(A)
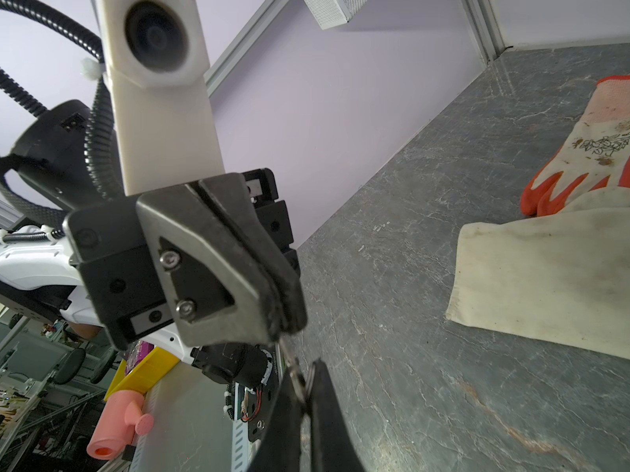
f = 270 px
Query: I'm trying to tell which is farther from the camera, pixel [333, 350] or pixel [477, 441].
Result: pixel [333, 350]
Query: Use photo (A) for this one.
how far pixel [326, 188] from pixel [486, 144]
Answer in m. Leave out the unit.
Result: 0.345
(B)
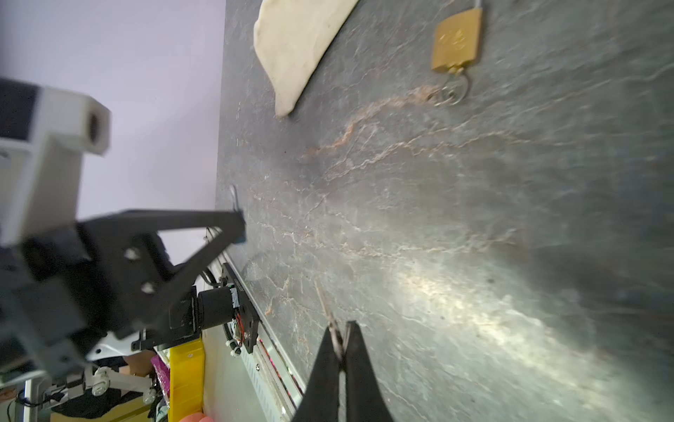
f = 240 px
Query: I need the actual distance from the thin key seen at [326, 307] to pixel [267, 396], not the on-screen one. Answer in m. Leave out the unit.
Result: 0.235
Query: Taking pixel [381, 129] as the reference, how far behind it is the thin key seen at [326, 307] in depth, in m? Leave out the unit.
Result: 0.049
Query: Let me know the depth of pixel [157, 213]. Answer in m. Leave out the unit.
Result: 0.151
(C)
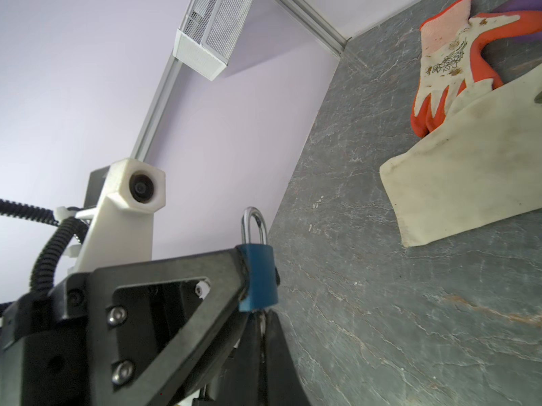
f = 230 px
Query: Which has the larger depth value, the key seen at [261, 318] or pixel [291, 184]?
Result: pixel [291, 184]
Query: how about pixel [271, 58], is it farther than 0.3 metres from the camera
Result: yep
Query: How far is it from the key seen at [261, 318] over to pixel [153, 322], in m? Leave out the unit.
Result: 0.061
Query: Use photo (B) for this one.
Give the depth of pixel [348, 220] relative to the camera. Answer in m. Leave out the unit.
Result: 0.213
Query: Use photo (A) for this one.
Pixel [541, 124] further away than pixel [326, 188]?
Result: nope
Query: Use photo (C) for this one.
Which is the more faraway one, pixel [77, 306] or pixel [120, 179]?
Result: pixel [120, 179]
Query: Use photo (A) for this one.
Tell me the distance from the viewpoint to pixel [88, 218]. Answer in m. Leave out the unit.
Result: 0.100
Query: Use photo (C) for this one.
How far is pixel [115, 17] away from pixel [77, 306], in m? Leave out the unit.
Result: 0.617
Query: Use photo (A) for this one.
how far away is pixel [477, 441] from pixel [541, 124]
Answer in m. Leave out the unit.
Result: 0.417
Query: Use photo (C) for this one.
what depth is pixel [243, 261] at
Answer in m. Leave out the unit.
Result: 0.092
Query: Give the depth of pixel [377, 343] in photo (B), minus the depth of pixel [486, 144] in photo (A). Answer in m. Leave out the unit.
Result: -0.273
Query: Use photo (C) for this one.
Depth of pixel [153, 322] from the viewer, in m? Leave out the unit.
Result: 0.113
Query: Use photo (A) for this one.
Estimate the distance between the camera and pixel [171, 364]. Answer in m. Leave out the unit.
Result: 0.769
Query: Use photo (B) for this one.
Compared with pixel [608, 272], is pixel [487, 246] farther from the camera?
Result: yep
